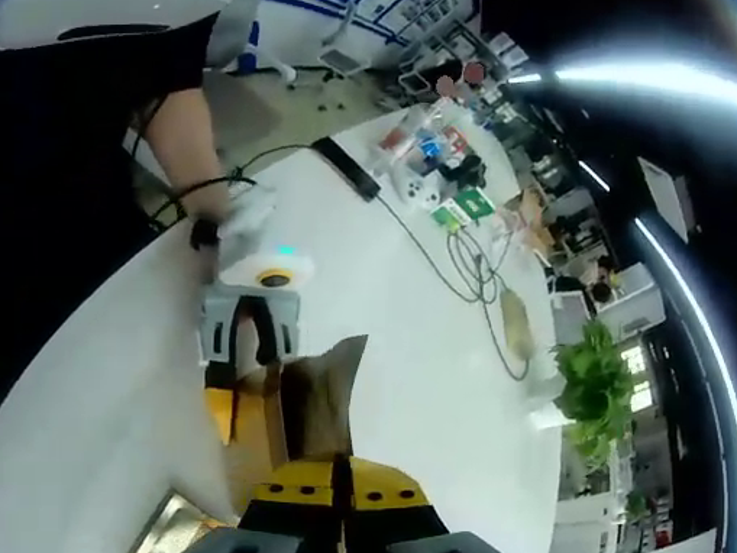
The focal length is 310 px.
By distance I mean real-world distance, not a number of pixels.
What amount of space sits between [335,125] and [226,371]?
2.625 metres

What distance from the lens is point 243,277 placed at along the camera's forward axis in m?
0.216

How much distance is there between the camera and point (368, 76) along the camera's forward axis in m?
3.828

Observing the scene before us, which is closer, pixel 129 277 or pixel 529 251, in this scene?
pixel 129 277

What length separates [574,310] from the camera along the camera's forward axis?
2.442 metres

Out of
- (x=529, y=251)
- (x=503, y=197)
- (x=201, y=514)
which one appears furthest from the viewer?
(x=503, y=197)

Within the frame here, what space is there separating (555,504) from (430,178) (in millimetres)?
1117

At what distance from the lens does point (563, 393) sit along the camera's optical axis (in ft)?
1.995

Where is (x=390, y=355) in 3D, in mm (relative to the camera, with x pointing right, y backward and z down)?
(32, -437, 114)

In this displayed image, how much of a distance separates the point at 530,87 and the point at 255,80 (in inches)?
191.27

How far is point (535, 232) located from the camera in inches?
49.46

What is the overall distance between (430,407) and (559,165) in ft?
19.815

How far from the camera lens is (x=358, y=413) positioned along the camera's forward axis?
0.352 m

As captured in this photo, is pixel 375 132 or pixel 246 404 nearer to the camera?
pixel 246 404

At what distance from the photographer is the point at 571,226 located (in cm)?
491.7

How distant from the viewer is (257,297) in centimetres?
25.7

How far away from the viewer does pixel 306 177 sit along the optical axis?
0.498 metres

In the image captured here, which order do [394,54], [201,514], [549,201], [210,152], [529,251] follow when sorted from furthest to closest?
[549,201] → [394,54] → [529,251] → [210,152] → [201,514]

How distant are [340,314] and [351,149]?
0.413 metres

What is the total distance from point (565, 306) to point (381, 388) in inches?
112.57

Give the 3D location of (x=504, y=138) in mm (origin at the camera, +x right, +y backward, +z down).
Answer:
(2609, -5084, -2707)

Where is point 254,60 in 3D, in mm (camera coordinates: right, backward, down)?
(-878, -1906, -1786)

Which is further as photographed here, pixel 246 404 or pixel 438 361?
pixel 438 361
